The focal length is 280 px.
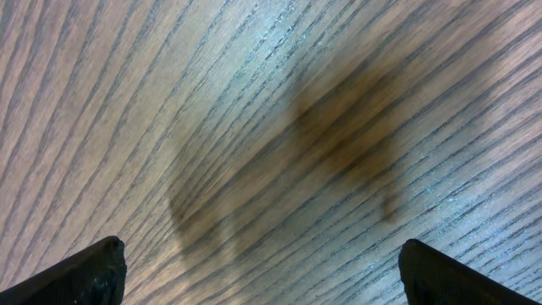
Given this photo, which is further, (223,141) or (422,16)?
(223,141)

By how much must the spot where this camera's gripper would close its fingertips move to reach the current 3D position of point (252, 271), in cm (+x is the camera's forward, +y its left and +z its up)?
(3.4, 0.7, -2.1)

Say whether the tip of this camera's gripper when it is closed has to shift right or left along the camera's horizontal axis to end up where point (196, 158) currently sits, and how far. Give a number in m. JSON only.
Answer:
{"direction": "left", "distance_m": 0.031}

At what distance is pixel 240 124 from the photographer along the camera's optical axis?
110 millimetres

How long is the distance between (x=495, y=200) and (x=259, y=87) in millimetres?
96

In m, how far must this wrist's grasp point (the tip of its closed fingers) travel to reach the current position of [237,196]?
0.032

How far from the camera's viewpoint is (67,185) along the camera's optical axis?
13.6cm

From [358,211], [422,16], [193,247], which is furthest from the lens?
[193,247]

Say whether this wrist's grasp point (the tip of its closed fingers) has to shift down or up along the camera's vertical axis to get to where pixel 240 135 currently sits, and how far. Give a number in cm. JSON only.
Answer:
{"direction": "up", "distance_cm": 4.1}

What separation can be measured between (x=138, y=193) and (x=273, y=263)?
0.234 feet

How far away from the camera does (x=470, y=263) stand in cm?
10.7

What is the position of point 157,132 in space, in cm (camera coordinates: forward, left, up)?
(11.9, 4.8, 0.8)

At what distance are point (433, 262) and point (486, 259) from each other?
47 mm

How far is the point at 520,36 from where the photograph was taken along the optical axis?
3.33 inches

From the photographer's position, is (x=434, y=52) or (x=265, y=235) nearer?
(x=434, y=52)

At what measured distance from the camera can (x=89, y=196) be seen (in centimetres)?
13.6

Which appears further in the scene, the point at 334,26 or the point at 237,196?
the point at 237,196

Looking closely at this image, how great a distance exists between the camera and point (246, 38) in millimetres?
101

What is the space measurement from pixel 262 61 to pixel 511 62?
81mm

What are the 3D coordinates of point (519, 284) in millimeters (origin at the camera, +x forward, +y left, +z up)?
(105, -97, -51)

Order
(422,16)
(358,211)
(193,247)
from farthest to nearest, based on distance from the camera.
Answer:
1. (193,247)
2. (358,211)
3. (422,16)

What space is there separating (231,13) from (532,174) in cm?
12.0

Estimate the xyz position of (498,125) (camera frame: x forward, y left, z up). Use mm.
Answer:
(92, -78, 9)

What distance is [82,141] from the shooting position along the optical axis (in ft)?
0.418

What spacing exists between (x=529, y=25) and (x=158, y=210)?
154 mm

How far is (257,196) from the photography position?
11.7cm

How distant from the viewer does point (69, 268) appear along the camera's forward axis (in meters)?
0.067
